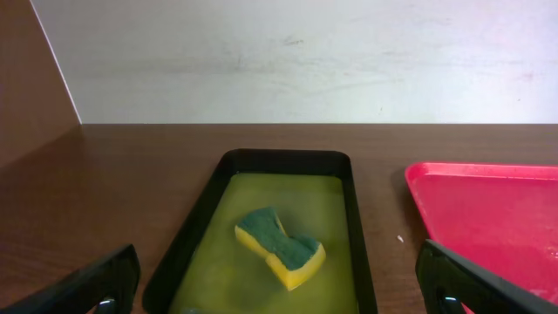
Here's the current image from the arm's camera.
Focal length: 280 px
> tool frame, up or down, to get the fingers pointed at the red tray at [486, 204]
down
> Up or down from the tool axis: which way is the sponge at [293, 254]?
down
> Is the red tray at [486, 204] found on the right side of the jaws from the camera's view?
Yes
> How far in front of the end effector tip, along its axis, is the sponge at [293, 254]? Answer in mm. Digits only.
136
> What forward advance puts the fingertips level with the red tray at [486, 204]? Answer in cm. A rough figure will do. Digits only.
23
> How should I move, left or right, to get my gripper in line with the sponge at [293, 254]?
right
